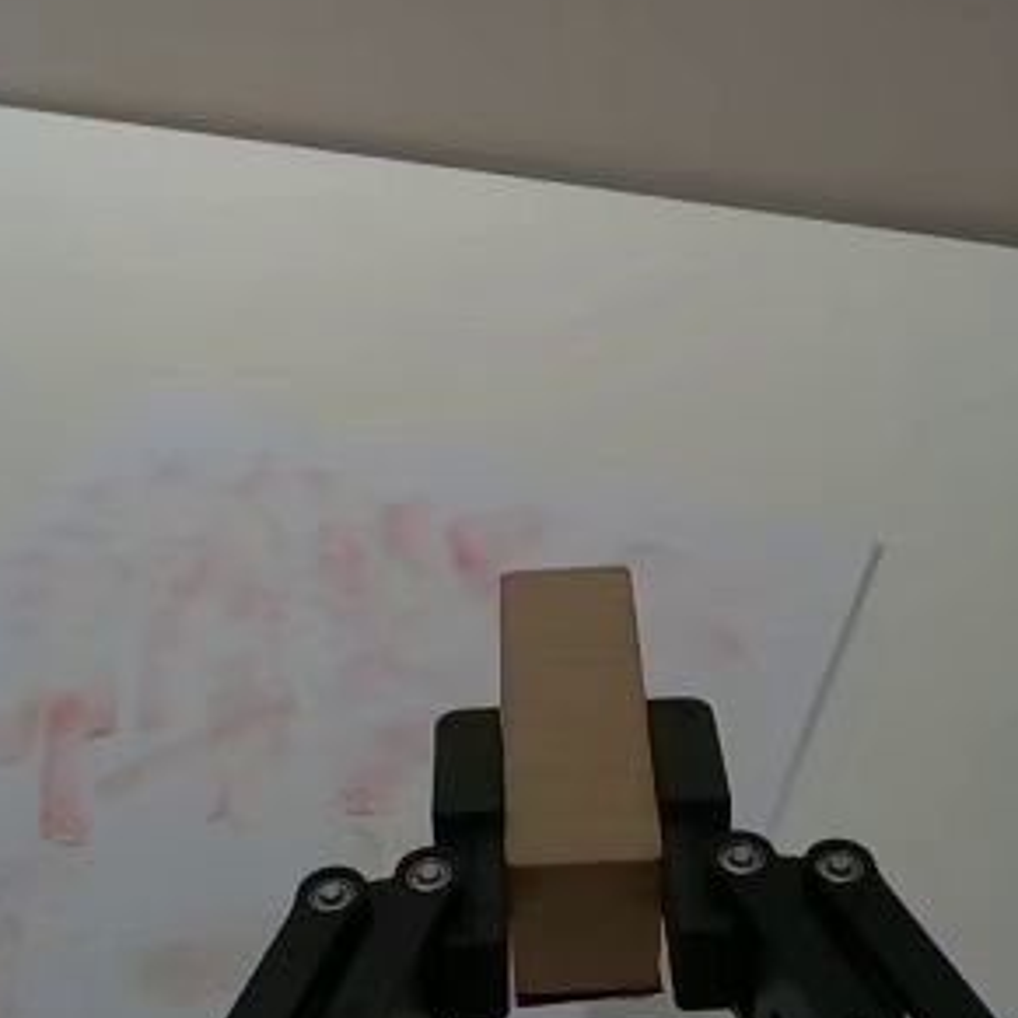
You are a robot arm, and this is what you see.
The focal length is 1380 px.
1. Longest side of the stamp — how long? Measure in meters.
about 0.053 m
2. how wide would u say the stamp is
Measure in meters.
about 0.018 m
